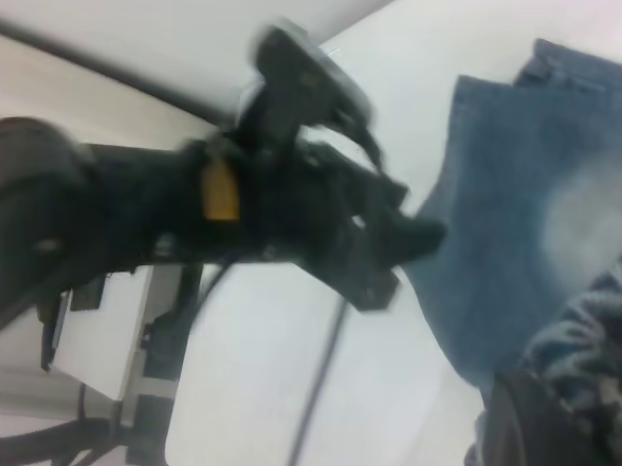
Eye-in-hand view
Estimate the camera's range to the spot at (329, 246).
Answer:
33.8 centimetres
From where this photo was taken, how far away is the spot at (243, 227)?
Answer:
32.2 centimetres
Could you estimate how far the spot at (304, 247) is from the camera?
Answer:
33.8 centimetres
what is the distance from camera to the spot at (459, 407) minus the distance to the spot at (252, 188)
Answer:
19.8 centimetres
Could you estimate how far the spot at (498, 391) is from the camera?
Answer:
11.3 centimetres
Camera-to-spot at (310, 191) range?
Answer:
33.1 centimetres
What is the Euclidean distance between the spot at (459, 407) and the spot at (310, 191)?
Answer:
27.6 centimetres
